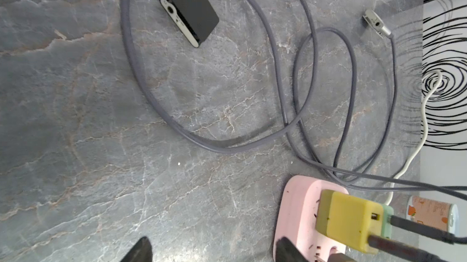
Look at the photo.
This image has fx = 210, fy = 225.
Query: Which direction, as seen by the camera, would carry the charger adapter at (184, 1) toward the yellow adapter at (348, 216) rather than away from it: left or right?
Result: Right.
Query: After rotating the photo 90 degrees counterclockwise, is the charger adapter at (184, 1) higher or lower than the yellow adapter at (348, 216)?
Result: Lower.
